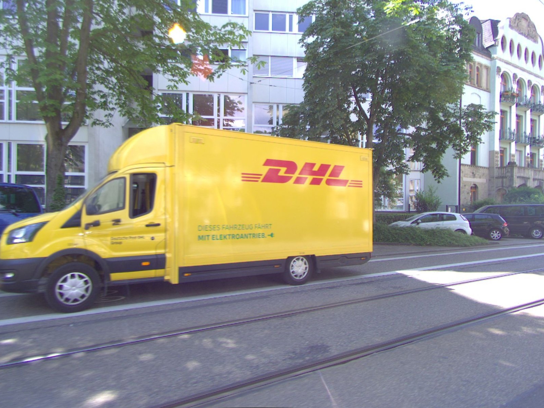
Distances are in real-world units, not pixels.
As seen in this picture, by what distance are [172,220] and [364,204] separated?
172 inches

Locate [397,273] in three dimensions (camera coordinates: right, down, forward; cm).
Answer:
(293, 155, 792)

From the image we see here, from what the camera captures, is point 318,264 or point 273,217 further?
point 318,264

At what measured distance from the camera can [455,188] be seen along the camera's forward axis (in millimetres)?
30066

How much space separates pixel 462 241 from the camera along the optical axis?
14.8m

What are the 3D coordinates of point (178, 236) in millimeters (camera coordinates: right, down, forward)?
(-1533, 514, 5414)

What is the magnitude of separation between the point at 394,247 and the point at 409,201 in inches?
583

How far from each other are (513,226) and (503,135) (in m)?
16.1

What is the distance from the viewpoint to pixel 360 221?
7536 millimetres

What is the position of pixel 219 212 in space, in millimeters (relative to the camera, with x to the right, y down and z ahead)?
(-921, 138, 5807)

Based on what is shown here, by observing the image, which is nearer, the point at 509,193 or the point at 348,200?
the point at 348,200

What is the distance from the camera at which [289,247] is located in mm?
6539

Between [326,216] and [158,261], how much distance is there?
3.49 meters

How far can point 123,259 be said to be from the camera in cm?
503

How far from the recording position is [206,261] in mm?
5624

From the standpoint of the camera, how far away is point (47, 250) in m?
4.50

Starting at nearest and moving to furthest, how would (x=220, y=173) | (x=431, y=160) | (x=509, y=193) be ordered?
(x=220, y=173) < (x=431, y=160) < (x=509, y=193)

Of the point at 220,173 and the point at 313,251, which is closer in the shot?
the point at 220,173

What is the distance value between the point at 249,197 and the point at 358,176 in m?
2.76

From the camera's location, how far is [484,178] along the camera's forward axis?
32.7 metres

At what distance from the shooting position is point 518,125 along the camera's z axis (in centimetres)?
3559

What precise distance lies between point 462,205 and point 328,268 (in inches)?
1033

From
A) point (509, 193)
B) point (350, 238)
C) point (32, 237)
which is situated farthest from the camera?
point (509, 193)
